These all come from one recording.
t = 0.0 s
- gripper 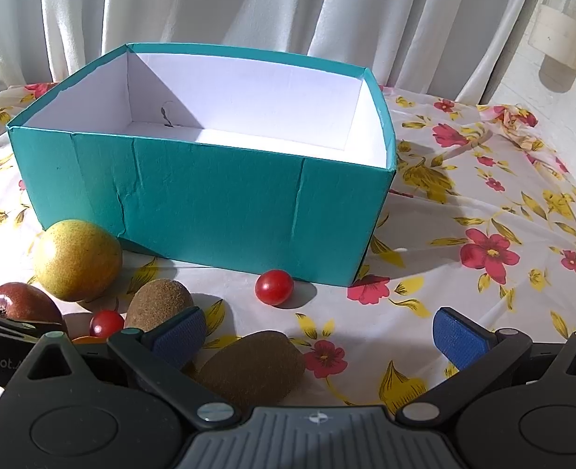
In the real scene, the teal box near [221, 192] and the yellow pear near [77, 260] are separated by 4.2 inches, point to point.
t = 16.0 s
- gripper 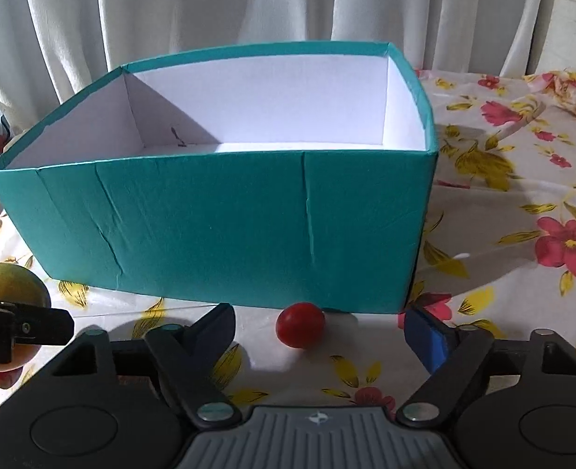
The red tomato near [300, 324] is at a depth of 7.1 inches.
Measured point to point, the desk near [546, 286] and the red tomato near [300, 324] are 6.9 inches apart.
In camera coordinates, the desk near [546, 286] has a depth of 7.6 inches.
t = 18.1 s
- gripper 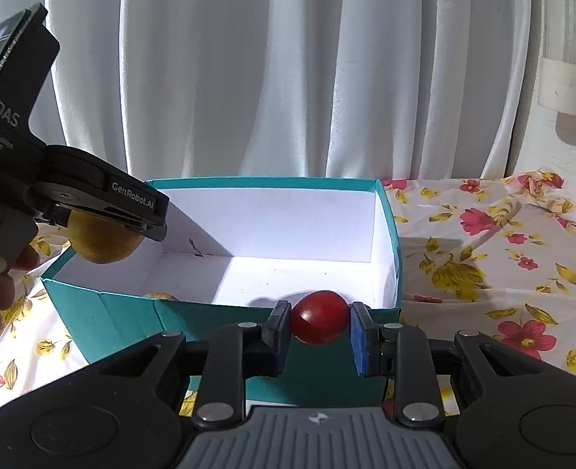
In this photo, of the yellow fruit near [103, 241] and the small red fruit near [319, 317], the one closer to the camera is the small red fruit.
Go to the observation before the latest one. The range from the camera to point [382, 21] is 17.1 inches.
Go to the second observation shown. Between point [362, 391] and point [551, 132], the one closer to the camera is point [362, 391].
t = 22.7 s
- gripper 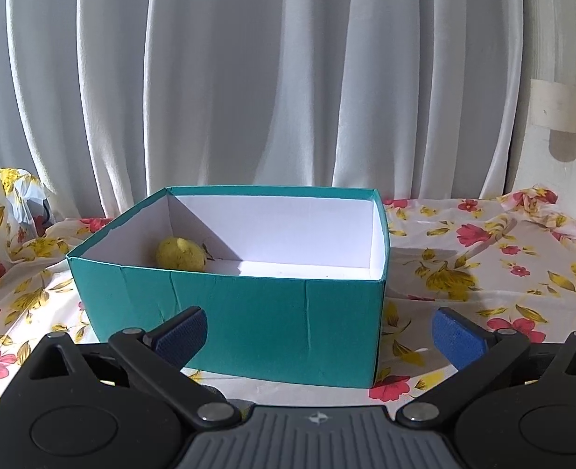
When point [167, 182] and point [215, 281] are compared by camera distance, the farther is point [167, 182].
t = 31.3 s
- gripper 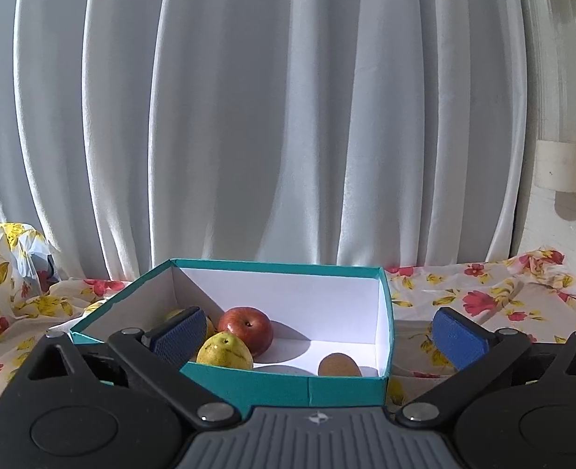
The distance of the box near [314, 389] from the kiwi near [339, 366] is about 5.0 inches.
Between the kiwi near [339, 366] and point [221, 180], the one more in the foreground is the kiwi near [339, 366].
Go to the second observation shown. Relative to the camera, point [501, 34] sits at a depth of 17.7 inches.
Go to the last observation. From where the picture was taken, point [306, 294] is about 16.9 inches away.
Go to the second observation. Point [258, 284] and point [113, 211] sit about 3.6 inches from each other.
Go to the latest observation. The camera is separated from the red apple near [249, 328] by 15.8 inches.
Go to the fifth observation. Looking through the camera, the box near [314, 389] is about 8.8 inches away.
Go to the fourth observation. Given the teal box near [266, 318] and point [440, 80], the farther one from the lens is point [440, 80].
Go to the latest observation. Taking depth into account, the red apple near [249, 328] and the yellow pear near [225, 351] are 3.0 inches apart.
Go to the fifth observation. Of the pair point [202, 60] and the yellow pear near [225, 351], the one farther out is point [202, 60].
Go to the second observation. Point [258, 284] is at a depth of 7.7 inches.
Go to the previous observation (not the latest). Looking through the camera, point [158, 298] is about 10.5 inches away.
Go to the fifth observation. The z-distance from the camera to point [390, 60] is 20.2 inches.
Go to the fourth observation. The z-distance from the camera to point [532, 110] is 17.3 inches.
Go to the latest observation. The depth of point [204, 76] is 20.3 inches.
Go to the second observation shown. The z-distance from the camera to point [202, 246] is 7.0 inches.
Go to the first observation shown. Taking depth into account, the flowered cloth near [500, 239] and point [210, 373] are 12.7 inches apart.
